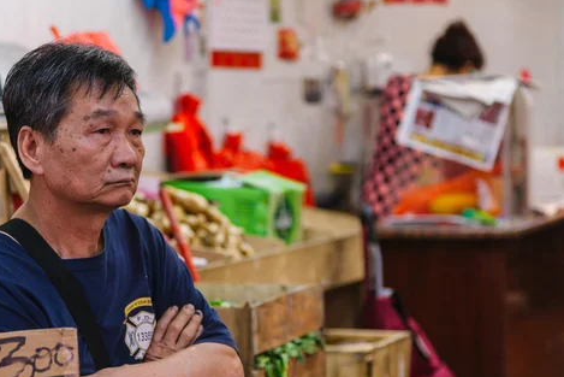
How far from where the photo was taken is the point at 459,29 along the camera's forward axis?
6985 mm

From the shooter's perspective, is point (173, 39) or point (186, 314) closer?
point (186, 314)

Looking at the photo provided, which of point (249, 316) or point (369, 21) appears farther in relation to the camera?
point (369, 21)

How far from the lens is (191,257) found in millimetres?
3989

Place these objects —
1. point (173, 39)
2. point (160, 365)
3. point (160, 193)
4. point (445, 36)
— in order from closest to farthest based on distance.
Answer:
point (160, 365) < point (160, 193) < point (173, 39) < point (445, 36)

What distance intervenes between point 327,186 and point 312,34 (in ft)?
2.90

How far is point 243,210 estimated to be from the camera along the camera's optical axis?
475 cm

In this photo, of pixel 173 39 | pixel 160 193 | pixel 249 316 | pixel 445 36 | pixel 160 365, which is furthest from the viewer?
pixel 445 36

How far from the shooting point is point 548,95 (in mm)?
9458

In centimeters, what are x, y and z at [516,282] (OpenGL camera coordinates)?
(105, -42, -546)

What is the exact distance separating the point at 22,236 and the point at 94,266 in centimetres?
14

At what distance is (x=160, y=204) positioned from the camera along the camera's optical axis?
13.7ft

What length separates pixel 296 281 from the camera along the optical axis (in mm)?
4693

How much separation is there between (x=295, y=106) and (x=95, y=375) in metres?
4.56

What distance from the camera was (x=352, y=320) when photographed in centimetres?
591

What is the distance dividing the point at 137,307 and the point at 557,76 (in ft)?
25.2

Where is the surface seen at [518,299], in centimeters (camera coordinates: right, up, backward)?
(106, -50, -548)

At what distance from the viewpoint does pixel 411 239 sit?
18.0 feet

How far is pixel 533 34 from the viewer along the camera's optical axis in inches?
365

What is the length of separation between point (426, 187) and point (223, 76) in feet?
3.76

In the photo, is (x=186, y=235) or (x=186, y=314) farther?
(x=186, y=235)

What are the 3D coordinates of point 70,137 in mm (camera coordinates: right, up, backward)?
(-385, 92, -2233)

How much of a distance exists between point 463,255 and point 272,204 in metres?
1.08
